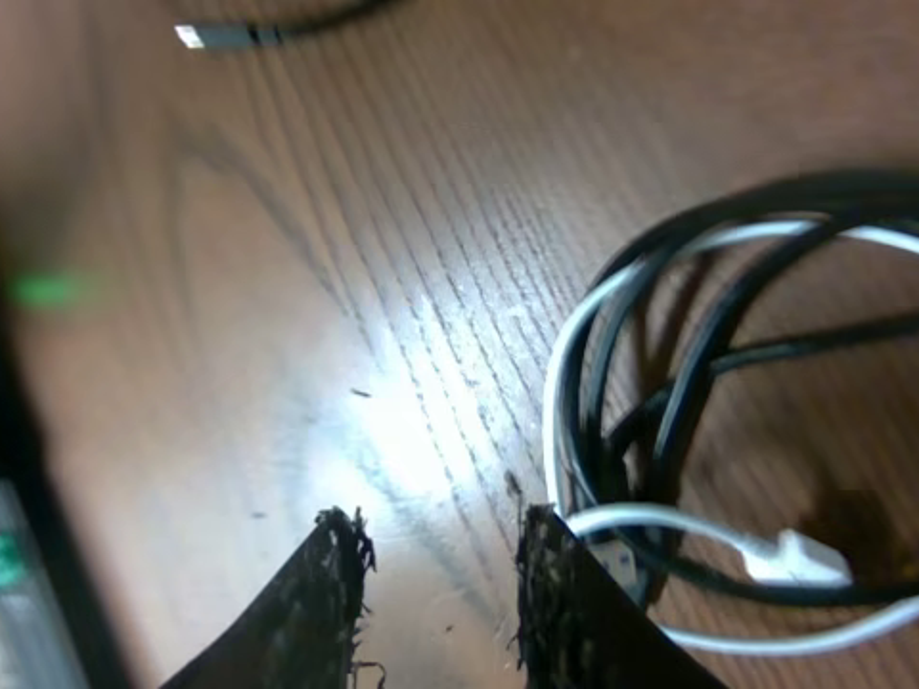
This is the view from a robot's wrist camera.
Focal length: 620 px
Along the gripper's pointing direction, how far is the fingertip plane from the white plug? (Unit: m)
0.024 metres.
what sideways move puts the gripper in line with the white plug? (Unit: m)
Right: 0.078 metres.
